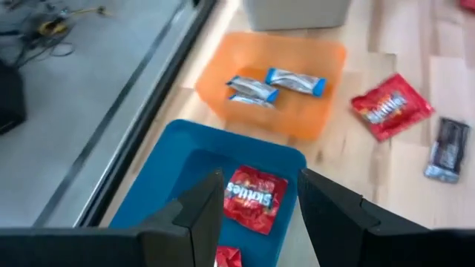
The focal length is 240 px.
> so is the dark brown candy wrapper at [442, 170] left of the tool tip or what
Nope
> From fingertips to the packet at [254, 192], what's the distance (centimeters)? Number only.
20.0
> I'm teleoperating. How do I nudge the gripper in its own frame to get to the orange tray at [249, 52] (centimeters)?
right: 0.5; up: 5.0; forward: 32.3
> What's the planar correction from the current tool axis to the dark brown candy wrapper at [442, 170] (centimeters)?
right: 22.1; down: 7.4
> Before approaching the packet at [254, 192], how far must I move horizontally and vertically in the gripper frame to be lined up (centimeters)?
right: 0.9; down: 11.5
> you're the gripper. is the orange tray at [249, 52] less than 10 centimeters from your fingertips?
Nope
